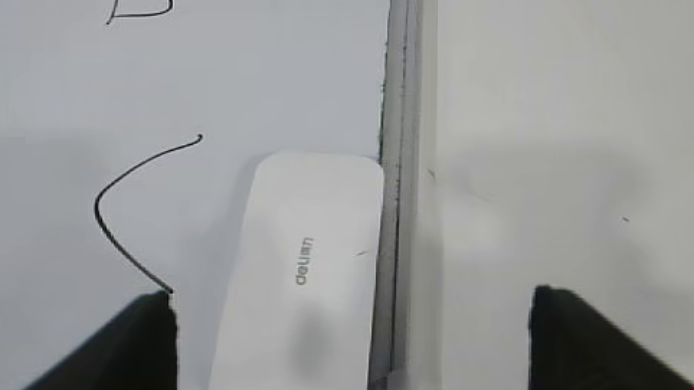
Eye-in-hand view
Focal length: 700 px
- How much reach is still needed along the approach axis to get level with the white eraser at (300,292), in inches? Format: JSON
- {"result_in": 5.6}
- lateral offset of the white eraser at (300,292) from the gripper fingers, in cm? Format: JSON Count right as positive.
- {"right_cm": -1.7}
